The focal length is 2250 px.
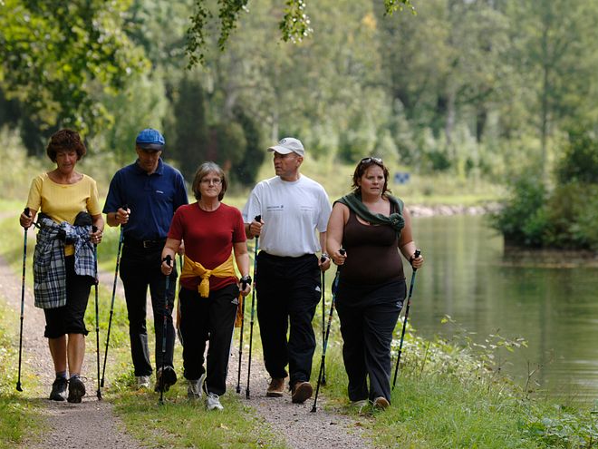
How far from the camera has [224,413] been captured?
16.8 meters

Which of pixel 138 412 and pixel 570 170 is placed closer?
pixel 138 412

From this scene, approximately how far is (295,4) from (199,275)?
8.12 metres

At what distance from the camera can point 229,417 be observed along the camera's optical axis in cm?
1642

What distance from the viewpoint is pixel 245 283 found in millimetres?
17202

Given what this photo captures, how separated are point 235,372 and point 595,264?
37845mm

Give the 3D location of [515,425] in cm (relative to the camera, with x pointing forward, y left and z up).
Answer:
(1655, -159, -148)

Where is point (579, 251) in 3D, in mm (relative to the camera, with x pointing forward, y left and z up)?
(66458, -8271, -802)

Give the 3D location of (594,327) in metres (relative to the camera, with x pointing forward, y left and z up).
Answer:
(35.61, -4.67, -1.63)

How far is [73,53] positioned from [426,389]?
74.8ft

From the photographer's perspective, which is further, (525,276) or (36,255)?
(525,276)

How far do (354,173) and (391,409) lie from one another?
1900mm

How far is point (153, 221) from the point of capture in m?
18.4

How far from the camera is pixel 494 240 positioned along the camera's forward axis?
76.5 meters

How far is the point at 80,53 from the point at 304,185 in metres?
22.6

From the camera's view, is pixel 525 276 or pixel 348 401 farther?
pixel 525 276

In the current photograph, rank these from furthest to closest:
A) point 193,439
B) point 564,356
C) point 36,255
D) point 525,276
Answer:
point 525,276 → point 564,356 → point 36,255 → point 193,439

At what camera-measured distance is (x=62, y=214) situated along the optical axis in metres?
17.7

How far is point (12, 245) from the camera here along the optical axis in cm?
5158

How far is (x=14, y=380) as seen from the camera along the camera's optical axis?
19494 mm

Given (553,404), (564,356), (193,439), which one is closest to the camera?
(193,439)

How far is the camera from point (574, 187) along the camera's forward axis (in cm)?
7227

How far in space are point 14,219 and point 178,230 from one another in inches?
1950
